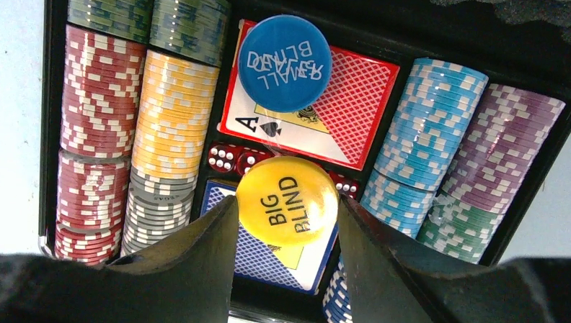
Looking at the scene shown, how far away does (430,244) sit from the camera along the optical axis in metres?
0.192

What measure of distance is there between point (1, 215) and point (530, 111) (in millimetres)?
367

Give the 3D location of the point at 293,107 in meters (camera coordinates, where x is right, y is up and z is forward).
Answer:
(0.004, 0.030, 0.172)

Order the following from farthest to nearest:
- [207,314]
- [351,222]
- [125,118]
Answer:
[125,118], [351,222], [207,314]

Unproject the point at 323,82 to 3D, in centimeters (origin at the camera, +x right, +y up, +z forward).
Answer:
(2.0, 4.3, 16.8)

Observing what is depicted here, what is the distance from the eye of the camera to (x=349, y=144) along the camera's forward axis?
186mm

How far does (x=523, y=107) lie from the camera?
6.24 inches

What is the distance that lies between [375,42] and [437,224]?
0.115 meters

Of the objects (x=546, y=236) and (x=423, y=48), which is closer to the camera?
(x=423, y=48)

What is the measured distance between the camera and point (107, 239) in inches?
7.95

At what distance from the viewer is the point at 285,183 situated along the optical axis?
0.451 feet

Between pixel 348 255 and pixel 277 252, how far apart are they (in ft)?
0.339

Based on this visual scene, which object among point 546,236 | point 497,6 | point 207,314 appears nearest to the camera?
point 207,314

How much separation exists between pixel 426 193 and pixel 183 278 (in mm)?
148

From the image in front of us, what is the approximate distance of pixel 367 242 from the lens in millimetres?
88

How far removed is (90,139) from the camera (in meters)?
0.173

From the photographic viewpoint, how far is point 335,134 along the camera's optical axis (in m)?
0.185

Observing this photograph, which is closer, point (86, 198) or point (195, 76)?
point (195, 76)

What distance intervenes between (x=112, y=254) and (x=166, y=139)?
0.326ft

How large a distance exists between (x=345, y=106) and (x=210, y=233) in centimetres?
11.7

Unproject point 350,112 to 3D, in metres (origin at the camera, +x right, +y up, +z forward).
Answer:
(0.038, 0.029, 0.181)

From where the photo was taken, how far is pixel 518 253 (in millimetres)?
233
